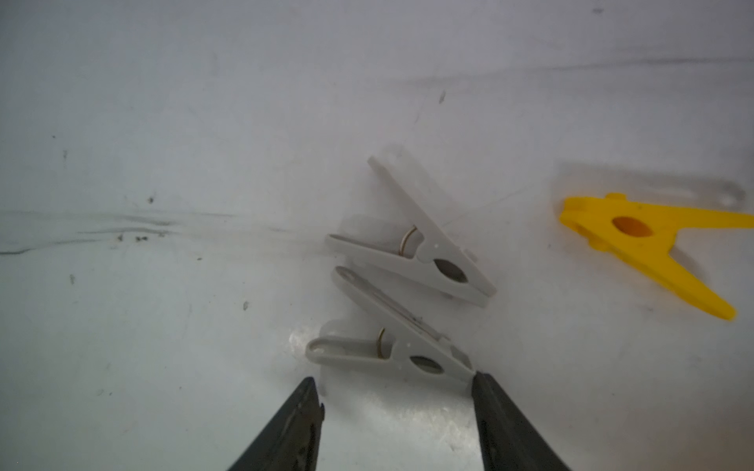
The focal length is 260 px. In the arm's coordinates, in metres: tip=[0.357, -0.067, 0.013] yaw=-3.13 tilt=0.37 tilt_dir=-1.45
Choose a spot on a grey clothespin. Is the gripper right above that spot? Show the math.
Grey clothespin: pixel (441, 265)
Going straight down, the gripper lands at: (387, 382)
Error right in the image ≈ 0.017 m
Error up in the image ≈ 0.042 m
Image right, in the arm's axes = (cos(yaw), sin(yaw)) = (cos(-3.13), sin(-3.13)) = (-1.000, -0.012)
Image up, in the arm's axes = (-sin(yaw), cos(yaw)) = (0.012, -1.000)
Move = error right × image right + error up × image up = 0.017 × (-1.000, -0.012) + 0.042 × (0.012, -1.000) = (-0.016, -0.042) m
New position = tip + move = (0.357, -0.067) + (-0.016, -0.042) = (0.341, -0.109) m
Length of the move = √((-0.016)² + (-0.042)²) = 0.045 m
Lined up (within 0.02 m)? 0.045 ≥ 0.02, so no
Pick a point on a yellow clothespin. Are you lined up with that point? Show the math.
Yellow clothespin: pixel (632, 229)
Going straight down, the gripper lands at: (387, 382)
Error right in the image ≈ 0.074 m
Error up in the image ≈ 0.054 m
Image right, in the arm's axes = (cos(yaw), sin(yaw)) = (cos(-3.13), sin(-3.13)) = (-1.000, -0.012)
Image up, in the arm's axes = (-sin(yaw), cos(yaw)) = (0.012, -1.000)
Move = error right × image right + error up × image up = 0.074 × (-1.000, -0.012) + 0.054 × (0.012, -1.000) = (-0.073, -0.055) m
New position = tip + move = (0.357, -0.067) + (-0.073, -0.055) = (0.284, -0.122) m
Length of the move = √((-0.073)² + (-0.055)²) = 0.091 m
Lined up (within 0.02 m)? 0.091 ≥ 0.02, so no
